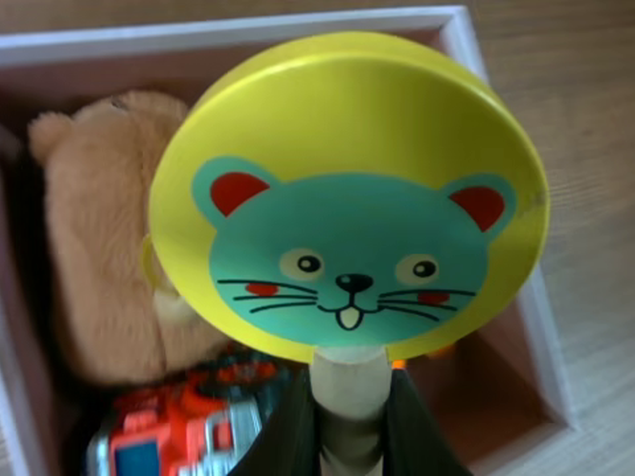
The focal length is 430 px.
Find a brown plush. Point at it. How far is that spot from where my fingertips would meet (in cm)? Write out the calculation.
Where the fingertips would meet: at (351, 391), depth ≈ 9.5 cm
Brown plush: at (97, 150), depth ≈ 14.3 cm
Forward = object depth - fingertip depth = 14.3 - 9.5 = 4.8 cm
Right of the fingertips ≈ -8.6 cm
Down from the fingertips ≈ -6.4 cm
Total distance = √(forward² + right² + down²) = √(4.8² + (-8.6)² + (-6.4)²) = 11.7 cm
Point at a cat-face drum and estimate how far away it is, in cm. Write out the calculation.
Pixel: (349, 206)
Edge pixels: (149, 201), (543, 191)
Span in the image = √((543 - 149)² + (201 - 191)²) = 394 px
Real span ≈ 6.2 cm
Distance from the camera = focal length · real span / span in the image = 430 · 6.2 / 394 = 6.8 cm
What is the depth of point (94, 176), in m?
0.14
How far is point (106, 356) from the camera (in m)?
0.15
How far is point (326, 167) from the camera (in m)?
0.06
